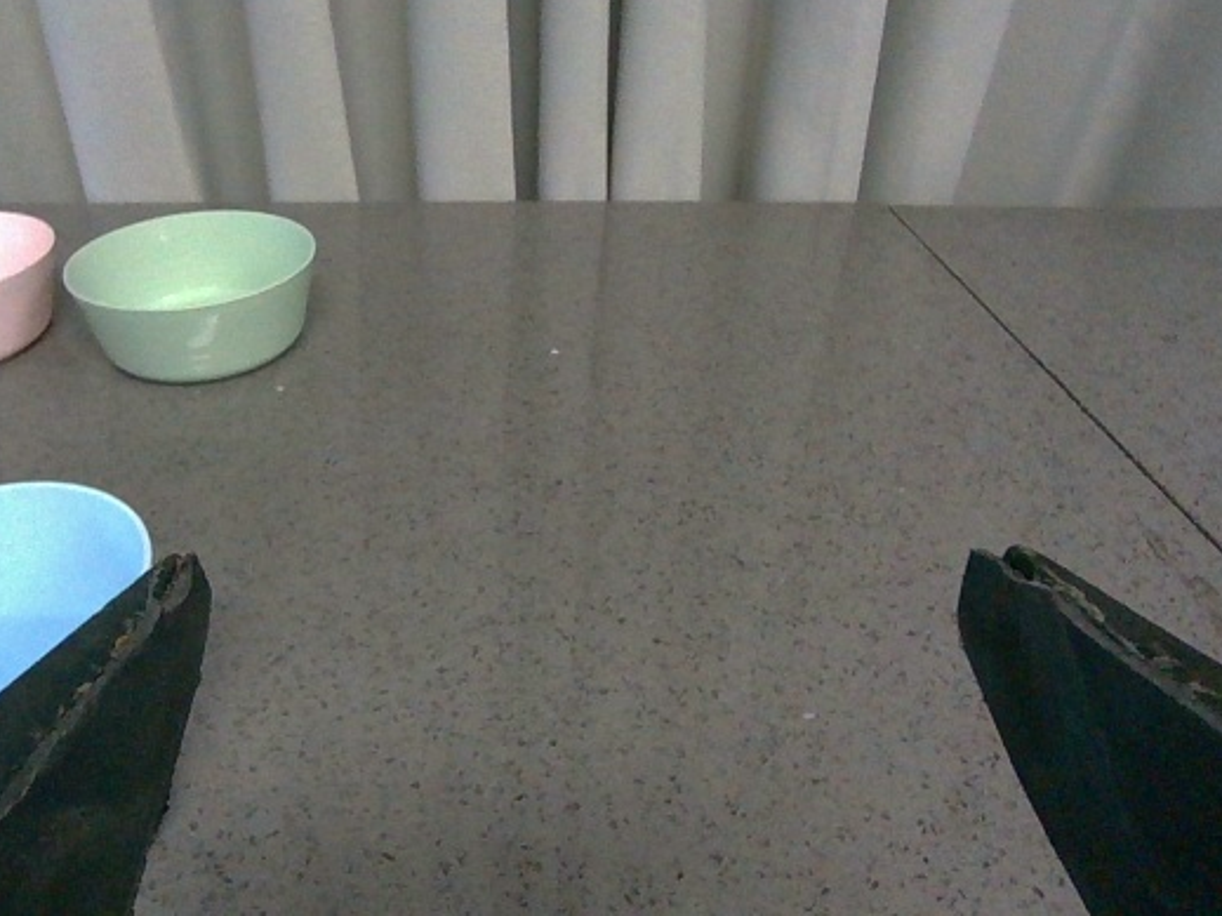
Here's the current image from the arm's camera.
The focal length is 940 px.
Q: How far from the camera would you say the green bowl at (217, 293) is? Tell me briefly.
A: Measured from the camera, the green bowl at (217, 293) is 51.2 cm away.
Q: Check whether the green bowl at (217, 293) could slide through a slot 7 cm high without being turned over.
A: yes
